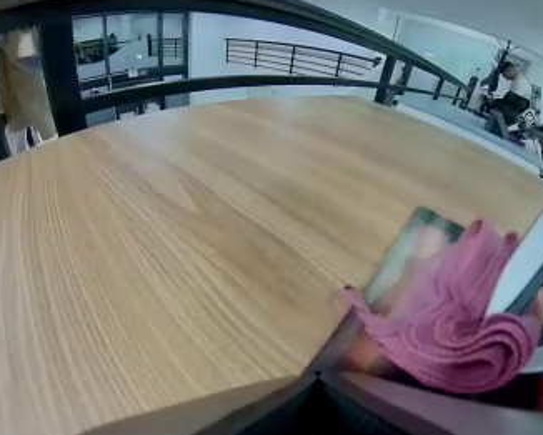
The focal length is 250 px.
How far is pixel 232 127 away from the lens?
374mm

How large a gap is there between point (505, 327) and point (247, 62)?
6231mm

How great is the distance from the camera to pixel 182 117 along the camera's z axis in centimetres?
40.5

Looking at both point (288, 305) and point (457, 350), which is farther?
point (288, 305)

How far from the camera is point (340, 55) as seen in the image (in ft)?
15.37

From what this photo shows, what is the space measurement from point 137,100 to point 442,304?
61.6 cm

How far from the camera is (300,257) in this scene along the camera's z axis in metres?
0.17

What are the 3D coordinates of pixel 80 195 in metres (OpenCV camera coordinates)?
(-0.177, -0.024, 0.212)

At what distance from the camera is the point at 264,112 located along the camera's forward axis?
1.524 feet

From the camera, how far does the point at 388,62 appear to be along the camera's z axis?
43.84 inches

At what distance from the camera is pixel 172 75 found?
17.364 feet

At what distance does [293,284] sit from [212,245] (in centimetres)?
6.2

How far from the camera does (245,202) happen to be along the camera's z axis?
21.6 centimetres

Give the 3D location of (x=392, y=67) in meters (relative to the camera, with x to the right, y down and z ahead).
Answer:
(0.592, -0.794, 1.123)

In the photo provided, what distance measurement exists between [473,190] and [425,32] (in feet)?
17.74

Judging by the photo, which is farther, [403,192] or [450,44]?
[450,44]

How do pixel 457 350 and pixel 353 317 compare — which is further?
pixel 353 317

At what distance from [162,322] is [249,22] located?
20.746 feet

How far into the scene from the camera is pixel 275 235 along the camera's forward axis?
7.21 inches

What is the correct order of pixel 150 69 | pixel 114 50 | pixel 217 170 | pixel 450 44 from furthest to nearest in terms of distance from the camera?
pixel 150 69
pixel 114 50
pixel 450 44
pixel 217 170

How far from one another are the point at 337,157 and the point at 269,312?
245 mm

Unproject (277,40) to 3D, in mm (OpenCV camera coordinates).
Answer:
(30, -3766, 4889)

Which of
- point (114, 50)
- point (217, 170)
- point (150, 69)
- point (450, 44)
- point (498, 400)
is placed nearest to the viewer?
point (498, 400)
